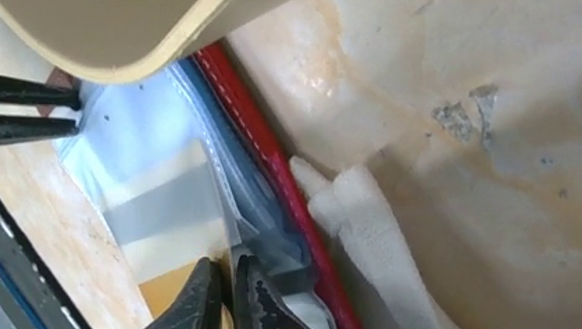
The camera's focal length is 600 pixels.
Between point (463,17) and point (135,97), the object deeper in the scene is point (135,97).
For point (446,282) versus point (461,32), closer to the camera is point (461,32).
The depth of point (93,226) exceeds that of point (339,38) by 12.8cm.
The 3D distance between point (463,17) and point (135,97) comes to 8.9cm.
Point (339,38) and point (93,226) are 16.4cm apart.
